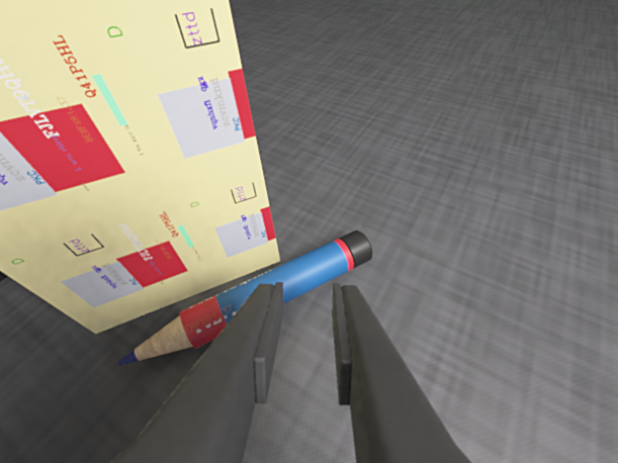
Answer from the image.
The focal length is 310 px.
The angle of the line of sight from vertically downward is 39°.
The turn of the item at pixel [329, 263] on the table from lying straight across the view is 28°.
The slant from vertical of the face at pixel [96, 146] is 0°.
